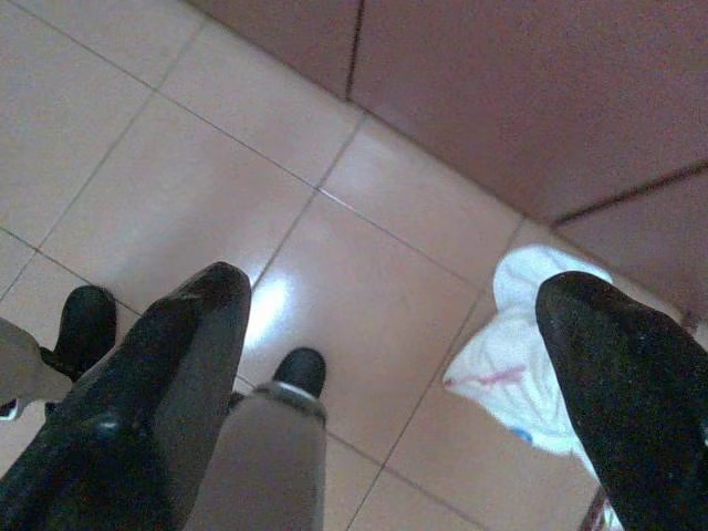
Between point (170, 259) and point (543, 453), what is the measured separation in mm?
619

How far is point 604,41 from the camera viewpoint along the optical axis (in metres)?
0.334

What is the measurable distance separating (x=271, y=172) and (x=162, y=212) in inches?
6.78

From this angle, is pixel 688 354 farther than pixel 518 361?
No

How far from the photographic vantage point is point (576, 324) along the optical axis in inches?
3.36

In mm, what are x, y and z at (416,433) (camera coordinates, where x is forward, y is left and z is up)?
(652, -94, -256)

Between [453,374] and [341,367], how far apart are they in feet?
0.555

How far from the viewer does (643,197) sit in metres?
0.473

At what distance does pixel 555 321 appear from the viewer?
94mm

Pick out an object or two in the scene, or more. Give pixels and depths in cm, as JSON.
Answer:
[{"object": "white cloth", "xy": [521, 353], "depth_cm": 64.8}]

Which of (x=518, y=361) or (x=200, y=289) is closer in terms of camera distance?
(x=200, y=289)

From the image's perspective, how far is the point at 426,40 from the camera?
44.2 cm

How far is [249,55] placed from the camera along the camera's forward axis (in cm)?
69.1

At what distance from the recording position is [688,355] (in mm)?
64

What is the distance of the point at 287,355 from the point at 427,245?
269mm

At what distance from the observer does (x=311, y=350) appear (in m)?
0.659

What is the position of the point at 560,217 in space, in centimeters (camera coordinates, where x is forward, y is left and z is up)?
(62.1, -29.2, 5.9)
